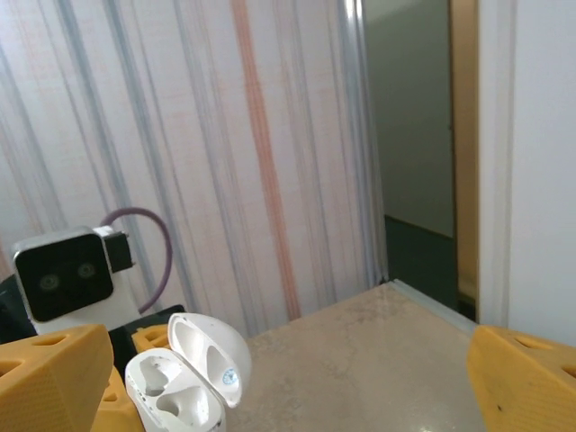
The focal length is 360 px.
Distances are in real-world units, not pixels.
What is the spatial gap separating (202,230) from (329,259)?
330 millimetres

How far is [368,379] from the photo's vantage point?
604 mm

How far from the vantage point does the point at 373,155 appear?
2.777 ft

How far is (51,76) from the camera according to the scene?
59.5 cm

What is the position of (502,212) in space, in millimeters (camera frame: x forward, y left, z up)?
(651, -401, 2)

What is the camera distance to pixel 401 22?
2262 mm

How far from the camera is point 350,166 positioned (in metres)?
0.856

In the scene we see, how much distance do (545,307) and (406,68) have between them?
2079 millimetres

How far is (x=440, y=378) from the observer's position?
580mm

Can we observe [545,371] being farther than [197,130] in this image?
No

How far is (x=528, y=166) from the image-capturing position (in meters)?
0.586

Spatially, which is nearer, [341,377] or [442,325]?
[341,377]

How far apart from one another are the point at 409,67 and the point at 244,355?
8.338ft

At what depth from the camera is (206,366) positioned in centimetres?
13.5

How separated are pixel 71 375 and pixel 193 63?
2.271ft

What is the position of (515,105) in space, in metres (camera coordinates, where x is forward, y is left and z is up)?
(0.580, -0.379, 0.178)

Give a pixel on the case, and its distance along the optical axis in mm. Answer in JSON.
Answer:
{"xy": [171, 396], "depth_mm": 127}
